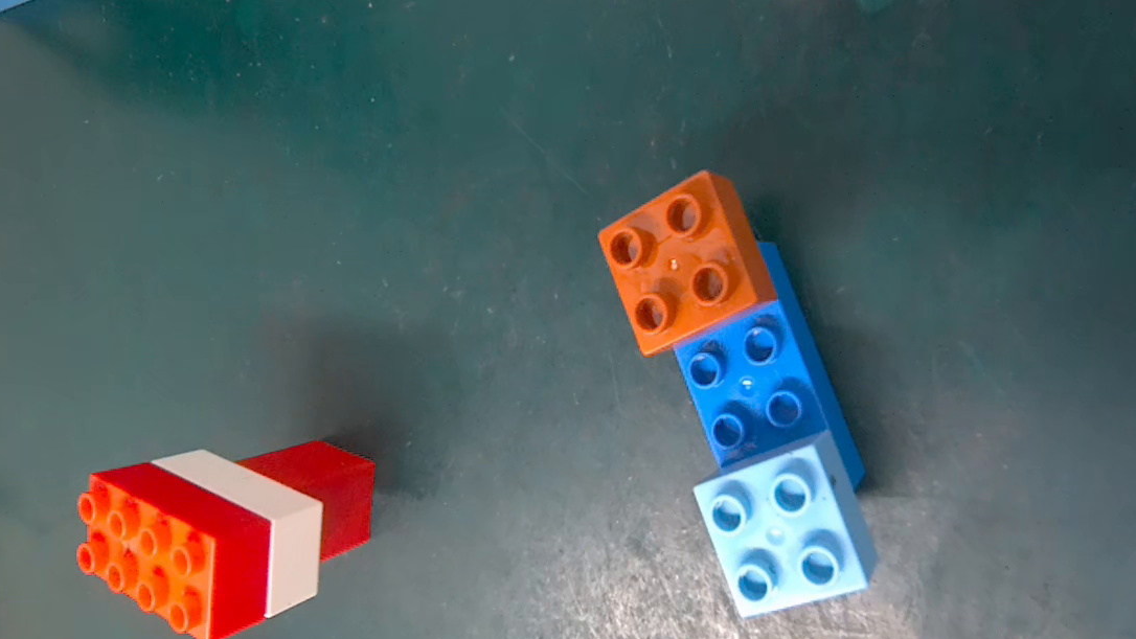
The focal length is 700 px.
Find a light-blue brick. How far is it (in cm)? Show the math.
Position in the image: (784, 526)
Endpoints: (718, 556), (857, 506)
Size in pixels = √((857 - 718)² + (556 - 506)²) = 148 px
Actual size ≈ 3.4 cm
Distance from the camera = focal length · actual size / size in pixels = 700 · 3.4 / 148 = 16.1 cm
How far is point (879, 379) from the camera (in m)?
0.188
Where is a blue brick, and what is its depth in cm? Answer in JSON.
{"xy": [757, 386], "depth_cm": 18.3}
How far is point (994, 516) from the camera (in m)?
0.179
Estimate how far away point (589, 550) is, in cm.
23.6
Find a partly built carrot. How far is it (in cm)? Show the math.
Position in the image: (226, 526)
Endpoints: (222, 457), (236, 634)
Size in pixels = √((236 - 222)² + (634 - 457)²) = 178 px
Actual size ≈ 5.9 cm
Distance from the camera = focal length · actual size / size in pixels = 700 · 5.9 / 178 = 23.2 cm
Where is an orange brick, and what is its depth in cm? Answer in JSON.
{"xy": [677, 259], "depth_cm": 17.1}
